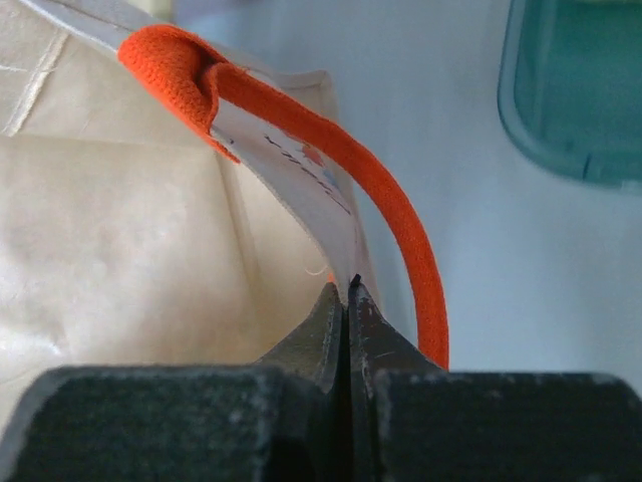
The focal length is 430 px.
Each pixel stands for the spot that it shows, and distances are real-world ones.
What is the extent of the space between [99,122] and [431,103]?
34.7 cm

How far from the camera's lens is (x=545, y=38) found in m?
0.43

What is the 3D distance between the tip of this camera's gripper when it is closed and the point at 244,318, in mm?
119

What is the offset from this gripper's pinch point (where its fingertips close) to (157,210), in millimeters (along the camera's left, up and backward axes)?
(102, 35, -103)

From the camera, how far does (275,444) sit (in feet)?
0.10

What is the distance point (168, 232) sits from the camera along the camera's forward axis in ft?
0.83

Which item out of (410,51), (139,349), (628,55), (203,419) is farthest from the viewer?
(410,51)

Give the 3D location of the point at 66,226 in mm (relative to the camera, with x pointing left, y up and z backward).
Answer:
(141, 8, -248)

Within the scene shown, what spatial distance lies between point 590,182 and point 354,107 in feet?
0.94

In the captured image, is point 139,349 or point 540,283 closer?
point 139,349

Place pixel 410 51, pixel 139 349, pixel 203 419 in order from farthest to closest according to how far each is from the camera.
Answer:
pixel 410 51 > pixel 139 349 > pixel 203 419

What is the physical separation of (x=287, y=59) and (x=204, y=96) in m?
0.50

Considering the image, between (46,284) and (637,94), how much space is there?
19.32 inches

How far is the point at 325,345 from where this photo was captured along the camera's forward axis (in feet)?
0.29

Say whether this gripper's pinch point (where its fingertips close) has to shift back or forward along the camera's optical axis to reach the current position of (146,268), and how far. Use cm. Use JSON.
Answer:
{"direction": "forward", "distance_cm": 10.1}

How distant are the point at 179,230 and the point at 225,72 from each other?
13.3 cm

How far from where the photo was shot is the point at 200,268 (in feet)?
0.82

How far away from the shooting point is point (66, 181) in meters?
0.25

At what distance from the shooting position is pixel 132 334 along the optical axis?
24.7 cm

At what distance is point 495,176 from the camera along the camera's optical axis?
0.42m

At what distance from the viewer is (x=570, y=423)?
31 mm

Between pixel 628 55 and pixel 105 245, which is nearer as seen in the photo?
pixel 105 245

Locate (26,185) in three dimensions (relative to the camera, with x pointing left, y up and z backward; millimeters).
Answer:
(161, 30, -245)

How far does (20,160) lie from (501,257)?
37.0 cm

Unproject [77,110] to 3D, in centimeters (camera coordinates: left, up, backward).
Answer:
(12.8, 6.9, -23.5)

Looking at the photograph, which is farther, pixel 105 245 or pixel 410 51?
pixel 410 51

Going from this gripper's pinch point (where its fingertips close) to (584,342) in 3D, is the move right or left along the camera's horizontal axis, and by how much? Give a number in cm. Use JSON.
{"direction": "right", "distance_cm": 21.1}
